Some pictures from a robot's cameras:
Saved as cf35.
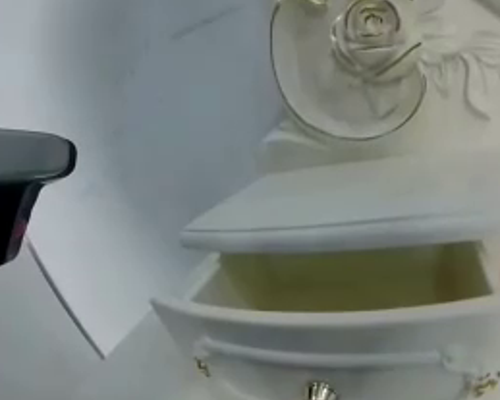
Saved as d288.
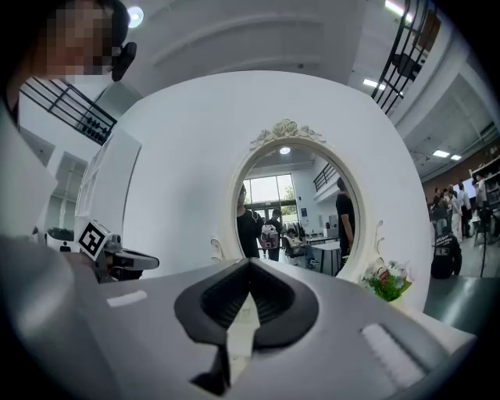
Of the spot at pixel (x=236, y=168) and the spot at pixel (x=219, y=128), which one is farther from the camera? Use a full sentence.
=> Between the spot at pixel (x=236, y=168) and the spot at pixel (x=219, y=128), the one that lies farther from the camera is the spot at pixel (x=219, y=128).
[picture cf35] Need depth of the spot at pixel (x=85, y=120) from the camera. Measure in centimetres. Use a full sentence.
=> Along the camera's viewing axis, the spot at pixel (x=85, y=120) is 42.6 cm out.
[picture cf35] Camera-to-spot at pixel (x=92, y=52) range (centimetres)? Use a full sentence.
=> As far as I can tell, the spot at pixel (x=92, y=52) is 37.8 cm from the camera.
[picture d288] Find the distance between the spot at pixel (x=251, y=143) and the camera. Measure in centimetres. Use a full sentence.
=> The range from the camera to the spot at pixel (x=251, y=143) is 45.0 cm.
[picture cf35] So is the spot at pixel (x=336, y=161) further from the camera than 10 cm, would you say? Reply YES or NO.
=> YES
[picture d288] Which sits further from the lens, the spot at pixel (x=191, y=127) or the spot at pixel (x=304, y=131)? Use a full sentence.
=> As for the spot at pixel (x=304, y=131) and the spot at pixel (x=191, y=127), the farther away is the spot at pixel (x=191, y=127).
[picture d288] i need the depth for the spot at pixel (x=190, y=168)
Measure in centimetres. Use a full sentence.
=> The spot at pixel (x=190, y=168) is at a depth of 54.2 cm.
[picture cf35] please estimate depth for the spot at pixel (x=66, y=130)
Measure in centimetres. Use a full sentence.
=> The spot at pixel (x=66, y=130) appears at a camera distance of 45.4 cm.
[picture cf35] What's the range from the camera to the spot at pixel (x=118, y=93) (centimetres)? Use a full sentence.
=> The depth at the spot at pixel (x=118, y=93) is 38.1 cm.
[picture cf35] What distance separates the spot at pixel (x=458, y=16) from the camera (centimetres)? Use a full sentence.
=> Relative to the camera, the spot at pixel (x=458, y=16) sits at a depth of 16.5 cm.
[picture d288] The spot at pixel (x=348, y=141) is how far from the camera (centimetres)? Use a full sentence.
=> As far as I can tell, the spot at pixel (x=348, y=141) is 41.6 cm from the camera.
